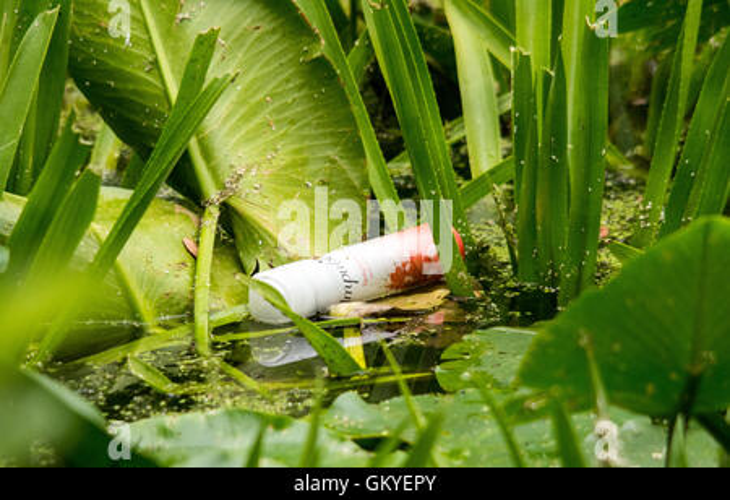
Measured in 3D, the distance from the aquatic plant stem seen at (205, 280) to the tall grass blade seen at (151, 176) is 179 mm.
The scene depth at the discarded plastic bottle seen at (352, 275) is 1097 mm.
The distance between the lens and the aquatic plant stem seen at (205, 280) is 1062 mm.
Seen from the camera, pixel (200, 383) lies at a depth of 941 mm.
